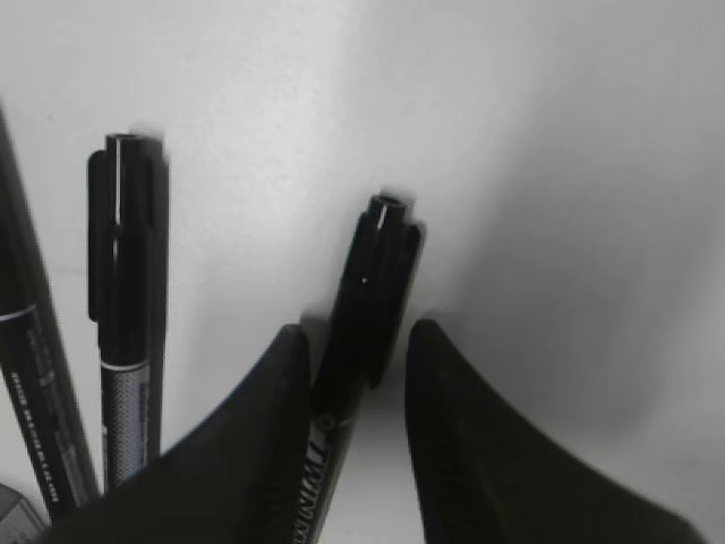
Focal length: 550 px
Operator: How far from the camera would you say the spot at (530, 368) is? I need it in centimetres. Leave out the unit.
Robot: 10.8
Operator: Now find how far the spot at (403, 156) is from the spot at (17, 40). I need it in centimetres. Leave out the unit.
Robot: 7.0
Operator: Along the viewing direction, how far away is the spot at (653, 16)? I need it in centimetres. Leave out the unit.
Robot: 8.6
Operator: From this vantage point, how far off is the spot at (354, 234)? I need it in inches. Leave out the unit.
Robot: 4.1
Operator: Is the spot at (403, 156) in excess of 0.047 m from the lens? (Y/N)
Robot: Y
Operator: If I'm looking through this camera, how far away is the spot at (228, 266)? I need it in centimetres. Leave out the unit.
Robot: 10.7
